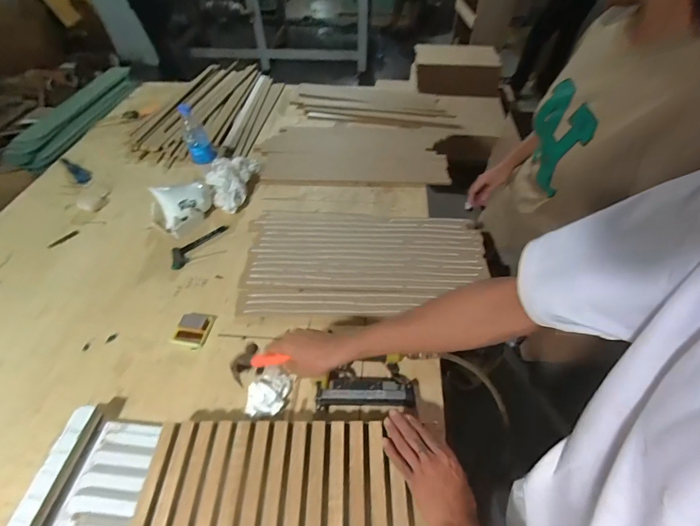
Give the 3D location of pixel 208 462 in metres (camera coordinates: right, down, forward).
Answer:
(-0.216, 0.305, 0.520)

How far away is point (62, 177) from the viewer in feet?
3.470

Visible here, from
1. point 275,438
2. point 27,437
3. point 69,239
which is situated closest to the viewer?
point 275,438

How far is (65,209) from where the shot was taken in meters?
0.979

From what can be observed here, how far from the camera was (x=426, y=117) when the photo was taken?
48.98 inches

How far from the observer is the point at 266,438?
0.529m

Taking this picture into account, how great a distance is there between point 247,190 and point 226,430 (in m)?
0.673

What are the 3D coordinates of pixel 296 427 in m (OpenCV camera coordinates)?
(-0.086, 0.263, 0.547)

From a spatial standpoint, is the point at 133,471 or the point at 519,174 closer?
the point at 133,471

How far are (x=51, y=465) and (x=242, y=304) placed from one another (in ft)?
1.264

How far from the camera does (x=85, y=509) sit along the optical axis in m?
0.512

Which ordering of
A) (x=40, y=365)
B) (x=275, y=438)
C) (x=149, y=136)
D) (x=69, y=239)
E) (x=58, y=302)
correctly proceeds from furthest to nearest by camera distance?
(x=149, y=136) → (x=69, y=239) → (x=58, y=302) → (x=40, y=365) → (x=275, y=438)

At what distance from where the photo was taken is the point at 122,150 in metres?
1.168

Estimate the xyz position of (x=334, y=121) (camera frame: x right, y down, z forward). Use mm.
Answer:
(-57, -528, 1273)

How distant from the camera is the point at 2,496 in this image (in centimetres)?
53.5

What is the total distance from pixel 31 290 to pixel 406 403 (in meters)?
0.881

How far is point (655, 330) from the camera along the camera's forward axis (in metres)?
0.262

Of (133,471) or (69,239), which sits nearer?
(133,471)

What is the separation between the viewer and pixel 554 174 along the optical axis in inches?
26.64

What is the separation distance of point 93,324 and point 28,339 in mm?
124

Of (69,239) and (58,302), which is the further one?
(69,239)

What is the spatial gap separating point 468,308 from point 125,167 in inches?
46.80

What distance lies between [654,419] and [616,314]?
9.3cm
